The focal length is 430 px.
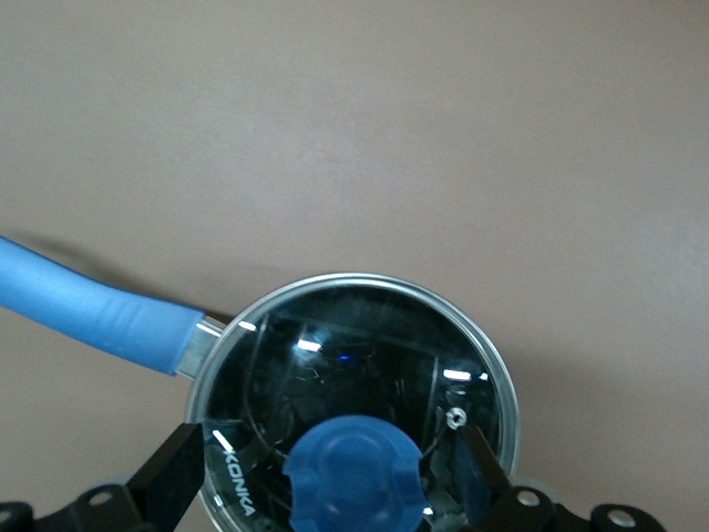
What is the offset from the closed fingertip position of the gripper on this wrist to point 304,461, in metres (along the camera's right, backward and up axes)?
(-0.011, -0.006, -0.014)

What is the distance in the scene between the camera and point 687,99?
303mm

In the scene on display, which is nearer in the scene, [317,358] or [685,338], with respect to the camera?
[317,358]

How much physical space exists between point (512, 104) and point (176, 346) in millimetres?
268

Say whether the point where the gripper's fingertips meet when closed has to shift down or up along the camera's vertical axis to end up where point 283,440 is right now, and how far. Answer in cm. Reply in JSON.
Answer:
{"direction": "down", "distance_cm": 2.4}

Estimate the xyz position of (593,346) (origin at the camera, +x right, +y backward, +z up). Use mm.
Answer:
(173, -313, -55)

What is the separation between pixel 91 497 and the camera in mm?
102

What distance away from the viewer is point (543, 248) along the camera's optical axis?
0.307m

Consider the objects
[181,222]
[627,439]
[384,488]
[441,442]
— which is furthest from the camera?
[627,439]

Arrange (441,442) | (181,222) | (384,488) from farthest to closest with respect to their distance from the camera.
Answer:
(181,222) > (441,442) > (384,488)

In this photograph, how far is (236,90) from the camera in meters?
0.293

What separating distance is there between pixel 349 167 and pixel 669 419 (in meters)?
0.302

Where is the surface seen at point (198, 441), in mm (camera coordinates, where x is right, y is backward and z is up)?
(-55, -146, -59)

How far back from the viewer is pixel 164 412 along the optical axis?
30.6cm

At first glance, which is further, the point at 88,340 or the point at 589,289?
the point at 589,289

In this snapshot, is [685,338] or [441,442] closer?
[441,442]

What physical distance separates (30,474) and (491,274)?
14.18 inches

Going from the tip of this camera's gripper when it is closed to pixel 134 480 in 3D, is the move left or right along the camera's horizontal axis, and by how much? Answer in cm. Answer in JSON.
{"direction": "left", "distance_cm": 5.0}

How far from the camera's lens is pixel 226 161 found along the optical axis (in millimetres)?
296

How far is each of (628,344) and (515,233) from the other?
119 millimetres

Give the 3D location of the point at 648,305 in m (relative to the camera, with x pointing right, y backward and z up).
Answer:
(0.213, -0.312, -0.025)

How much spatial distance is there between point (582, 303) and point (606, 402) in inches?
3.06

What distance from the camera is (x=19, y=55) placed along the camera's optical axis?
0.941 feet

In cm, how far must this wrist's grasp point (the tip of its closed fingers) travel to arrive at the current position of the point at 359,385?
5.2

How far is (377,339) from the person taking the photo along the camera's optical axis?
0.709ft

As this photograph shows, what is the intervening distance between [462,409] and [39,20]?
36.2 centimetres

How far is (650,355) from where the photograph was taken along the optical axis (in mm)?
315
